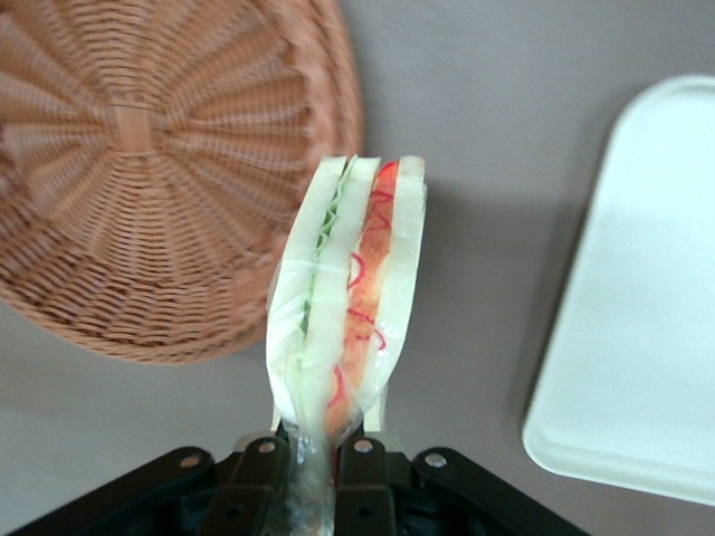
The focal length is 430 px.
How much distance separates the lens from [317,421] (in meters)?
0.124

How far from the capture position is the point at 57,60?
0.268 metres

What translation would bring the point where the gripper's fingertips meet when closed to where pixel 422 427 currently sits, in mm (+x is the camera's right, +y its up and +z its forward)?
(60, -66, 171)

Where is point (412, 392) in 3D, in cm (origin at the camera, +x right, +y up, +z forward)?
(3.9, -8.9, 32.5)

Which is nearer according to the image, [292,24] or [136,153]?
[292,24]

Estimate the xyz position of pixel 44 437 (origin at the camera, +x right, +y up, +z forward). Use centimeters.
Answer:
(-29.7, -15.4, 40.5)

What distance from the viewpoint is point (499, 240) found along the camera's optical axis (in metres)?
0.277

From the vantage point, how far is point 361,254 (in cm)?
14.0

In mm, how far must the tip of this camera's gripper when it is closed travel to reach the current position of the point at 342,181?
89

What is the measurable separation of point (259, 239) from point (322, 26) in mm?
136

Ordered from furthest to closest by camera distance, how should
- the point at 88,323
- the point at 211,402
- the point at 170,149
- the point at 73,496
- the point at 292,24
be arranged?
the point at 73,496, the point at 211,402, the point at 88,323, the point at 170,149, the point at 292,24

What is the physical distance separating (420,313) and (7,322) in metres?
0.346

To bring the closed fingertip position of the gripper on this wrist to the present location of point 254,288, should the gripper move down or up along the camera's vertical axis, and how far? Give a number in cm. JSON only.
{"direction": "up", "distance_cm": 4.3}

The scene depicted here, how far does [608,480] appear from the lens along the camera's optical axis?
0.313 meters

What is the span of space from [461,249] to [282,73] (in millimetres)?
153

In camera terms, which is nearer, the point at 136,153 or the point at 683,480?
the point at 136,153

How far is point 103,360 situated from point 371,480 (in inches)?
13.45

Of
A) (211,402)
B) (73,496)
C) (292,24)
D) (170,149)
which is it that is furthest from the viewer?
(73,496)

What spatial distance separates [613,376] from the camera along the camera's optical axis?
0.294 meters

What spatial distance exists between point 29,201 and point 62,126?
0.064 metres

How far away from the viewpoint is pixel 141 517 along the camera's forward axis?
9.3 cm

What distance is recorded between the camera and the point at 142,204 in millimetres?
292

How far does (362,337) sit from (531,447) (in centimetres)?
24.8

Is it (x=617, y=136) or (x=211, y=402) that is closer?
(x=617, y=136)

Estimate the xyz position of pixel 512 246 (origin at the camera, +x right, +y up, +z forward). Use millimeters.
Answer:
(97, 18, 276)

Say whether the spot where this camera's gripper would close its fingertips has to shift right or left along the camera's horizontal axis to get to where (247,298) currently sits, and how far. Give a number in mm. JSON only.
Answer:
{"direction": "left", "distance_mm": 61}

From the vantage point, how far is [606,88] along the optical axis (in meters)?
0.239
